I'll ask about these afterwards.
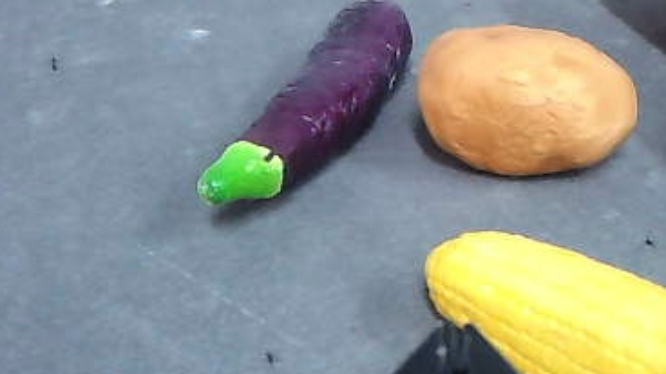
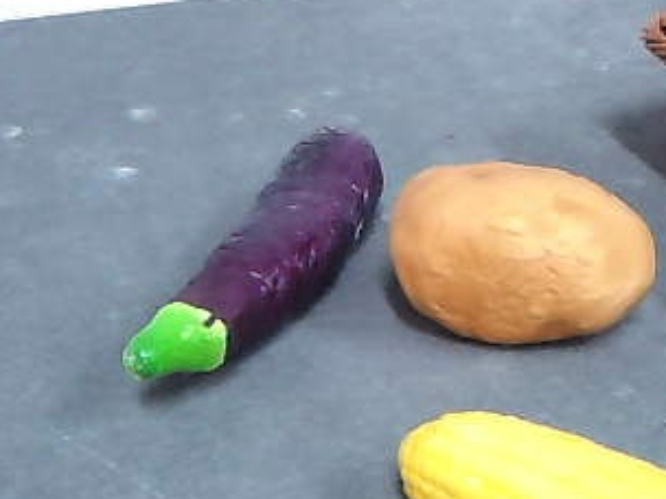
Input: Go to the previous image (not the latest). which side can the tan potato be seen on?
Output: Right
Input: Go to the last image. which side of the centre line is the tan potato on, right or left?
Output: Right
